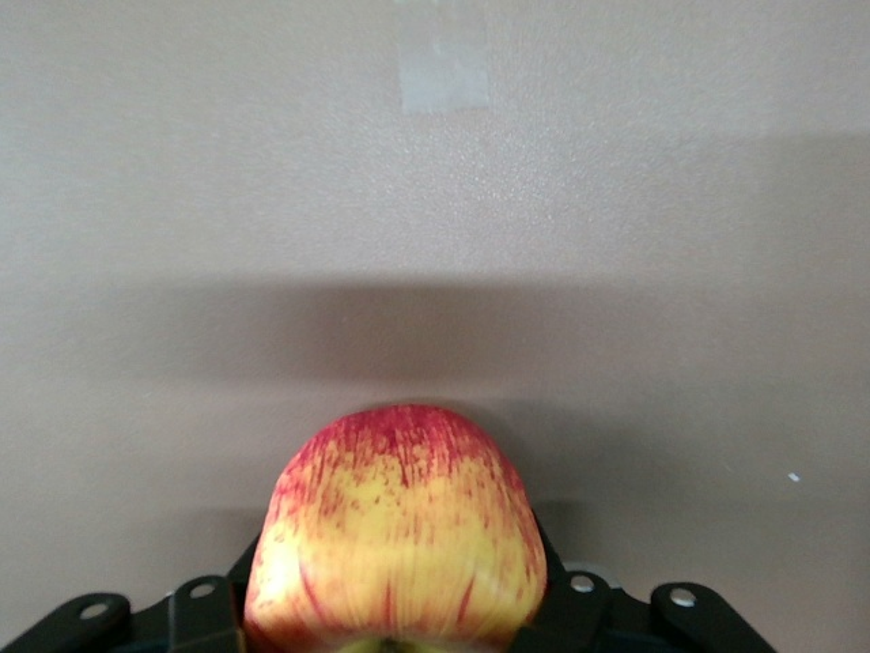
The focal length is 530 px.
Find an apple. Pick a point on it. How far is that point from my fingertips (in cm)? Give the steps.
Where the fingertips would meet: pixel (406, 531), depth ≈ 16.4 cm
Apple: pixel (400, 544), depth ≈ 9.3 cm
Forward = object depth - fingertip depth = 9.3 - 16.4 = -7.1 cm
Right of the fingertips ≈ 0.3 cm
Down from the fingertips ≈ -2.5 cm
Straight-line distance = sqrt(forward^2 + right^2 + down^2) = sqrt((-7.1)^2 + 0.3^2 + (-2.5)^2) = 7.5 cm
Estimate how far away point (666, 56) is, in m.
0.141
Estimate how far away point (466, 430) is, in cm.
12.8
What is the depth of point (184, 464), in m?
0.157
